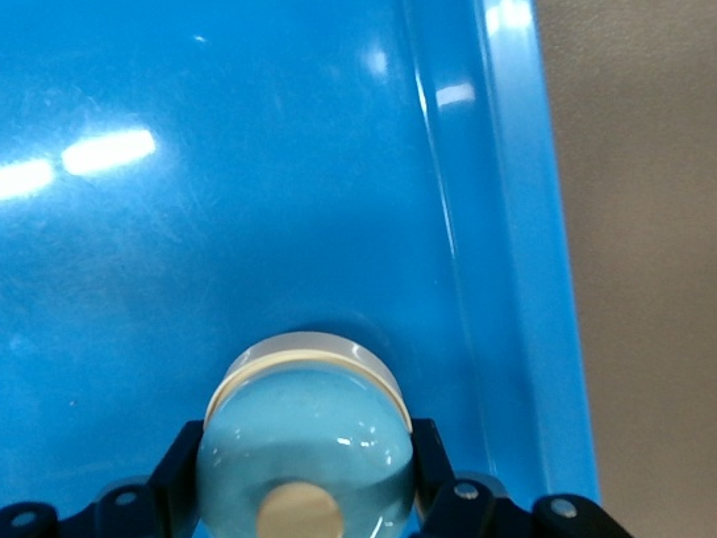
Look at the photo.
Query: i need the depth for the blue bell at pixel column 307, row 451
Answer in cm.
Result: 11.7 centimetres.
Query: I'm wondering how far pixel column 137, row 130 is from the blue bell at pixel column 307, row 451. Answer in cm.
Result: 10.3 centimetres.
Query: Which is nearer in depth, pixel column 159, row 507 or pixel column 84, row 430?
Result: Pixel column 159, row 507.
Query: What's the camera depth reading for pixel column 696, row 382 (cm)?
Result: 16.5 centimetres.
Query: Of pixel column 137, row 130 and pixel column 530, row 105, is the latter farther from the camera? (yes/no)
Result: No.
